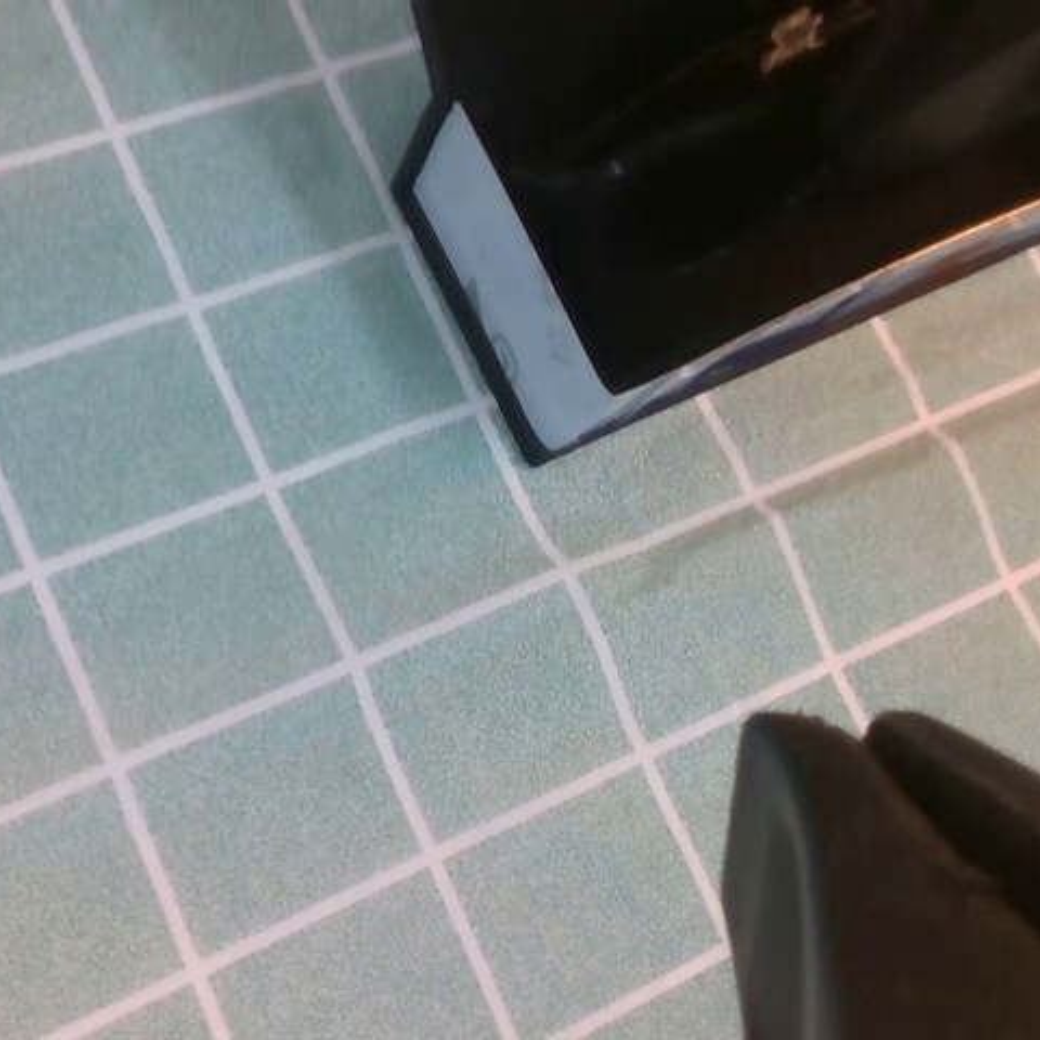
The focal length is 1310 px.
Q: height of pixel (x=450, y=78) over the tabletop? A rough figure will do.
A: 34 mm
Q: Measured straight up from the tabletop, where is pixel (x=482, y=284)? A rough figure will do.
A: 16 mm
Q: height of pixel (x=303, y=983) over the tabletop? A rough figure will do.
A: 0 mm
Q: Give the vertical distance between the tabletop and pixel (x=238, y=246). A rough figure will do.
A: 0 mm
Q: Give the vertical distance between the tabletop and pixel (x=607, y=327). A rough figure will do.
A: 34 mm
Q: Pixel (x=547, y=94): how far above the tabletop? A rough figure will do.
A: 35 mm
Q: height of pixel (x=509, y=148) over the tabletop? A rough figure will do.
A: 35 mm
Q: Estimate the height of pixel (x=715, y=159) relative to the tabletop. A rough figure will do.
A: 35 mm
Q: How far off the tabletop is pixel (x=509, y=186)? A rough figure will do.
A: 35 mm
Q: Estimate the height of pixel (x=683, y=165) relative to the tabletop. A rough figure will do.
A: 35 mm
